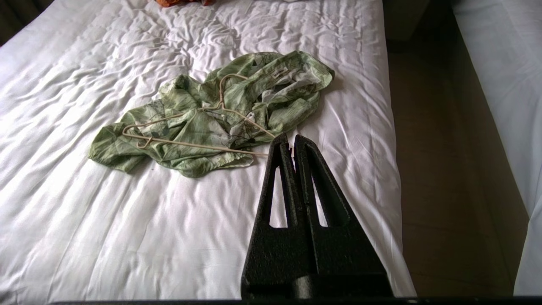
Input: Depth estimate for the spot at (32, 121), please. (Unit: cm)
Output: roughly 65.1 cm
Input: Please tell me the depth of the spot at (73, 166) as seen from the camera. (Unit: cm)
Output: roughly 59.2 cm
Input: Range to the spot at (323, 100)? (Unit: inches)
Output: roughly 28.5 in
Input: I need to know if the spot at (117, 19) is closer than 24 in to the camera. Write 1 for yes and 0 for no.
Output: 0
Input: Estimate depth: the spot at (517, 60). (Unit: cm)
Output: roughly 103.3 cm
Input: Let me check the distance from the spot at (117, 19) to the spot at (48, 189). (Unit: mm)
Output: roughly 625 mm
